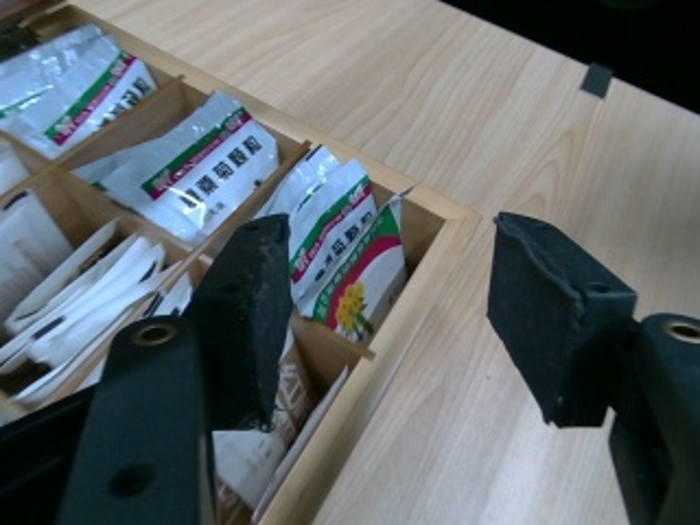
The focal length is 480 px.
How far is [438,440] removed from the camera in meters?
0.215

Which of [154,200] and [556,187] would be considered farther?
[556,187]

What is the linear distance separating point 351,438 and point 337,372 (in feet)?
0.098

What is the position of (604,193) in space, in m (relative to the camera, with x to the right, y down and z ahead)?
(0.175, -0.047, 0.320)

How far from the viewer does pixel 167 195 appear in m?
0.183

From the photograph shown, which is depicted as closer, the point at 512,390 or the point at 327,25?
the point at 512,390

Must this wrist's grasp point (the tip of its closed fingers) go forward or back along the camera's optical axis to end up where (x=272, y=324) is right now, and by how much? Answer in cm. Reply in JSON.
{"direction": "back", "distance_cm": 1.8}

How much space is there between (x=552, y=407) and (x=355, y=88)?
0.312 metres

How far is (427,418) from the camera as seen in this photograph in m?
0.220

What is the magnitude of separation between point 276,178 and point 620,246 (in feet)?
0.742

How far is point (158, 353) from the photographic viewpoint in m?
0.073

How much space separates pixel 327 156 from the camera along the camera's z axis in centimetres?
19.6

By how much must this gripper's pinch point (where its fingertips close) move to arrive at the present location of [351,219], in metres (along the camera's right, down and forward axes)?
(-0.012, -0.019, 0.084)

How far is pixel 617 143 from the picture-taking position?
13.92 inches

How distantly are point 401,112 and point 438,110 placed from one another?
0.095 feet

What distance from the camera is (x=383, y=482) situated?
202mm

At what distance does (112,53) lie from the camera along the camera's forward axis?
21.7 centimetres

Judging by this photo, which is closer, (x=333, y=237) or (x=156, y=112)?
(x=333, y=237)

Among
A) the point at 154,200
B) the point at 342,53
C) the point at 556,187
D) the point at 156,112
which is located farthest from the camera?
the point at 342,53

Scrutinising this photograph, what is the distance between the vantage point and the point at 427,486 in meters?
0.204

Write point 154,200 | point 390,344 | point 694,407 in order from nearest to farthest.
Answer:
point 694,407, point 390,344, point 154,200

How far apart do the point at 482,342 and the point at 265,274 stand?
18.2 cm

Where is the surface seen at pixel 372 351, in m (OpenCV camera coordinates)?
(0.008, 0.029, 0.155)

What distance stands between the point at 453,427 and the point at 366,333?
0.073 meters

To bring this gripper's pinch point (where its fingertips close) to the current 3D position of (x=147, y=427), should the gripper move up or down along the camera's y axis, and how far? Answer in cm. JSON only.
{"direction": "down", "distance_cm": 1.8}

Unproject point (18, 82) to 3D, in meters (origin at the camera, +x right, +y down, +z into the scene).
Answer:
(-0.142, -0.077, 0.205)

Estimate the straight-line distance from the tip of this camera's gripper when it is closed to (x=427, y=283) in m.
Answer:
0.065
